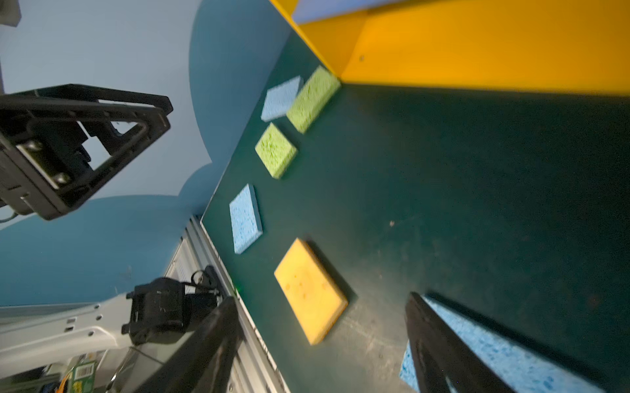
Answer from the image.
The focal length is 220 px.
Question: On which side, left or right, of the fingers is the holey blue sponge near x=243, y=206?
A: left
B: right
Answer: A

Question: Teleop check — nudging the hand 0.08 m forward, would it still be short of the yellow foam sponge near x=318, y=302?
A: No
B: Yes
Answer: B

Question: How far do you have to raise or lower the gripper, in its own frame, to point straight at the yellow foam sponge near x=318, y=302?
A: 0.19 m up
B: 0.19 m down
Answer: B

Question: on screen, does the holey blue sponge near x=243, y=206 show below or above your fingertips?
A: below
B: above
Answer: B

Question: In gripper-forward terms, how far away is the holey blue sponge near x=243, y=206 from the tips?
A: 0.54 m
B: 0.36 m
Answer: B

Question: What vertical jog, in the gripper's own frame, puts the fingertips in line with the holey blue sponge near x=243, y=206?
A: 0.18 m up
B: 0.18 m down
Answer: B

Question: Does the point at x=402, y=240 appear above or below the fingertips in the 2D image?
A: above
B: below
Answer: A

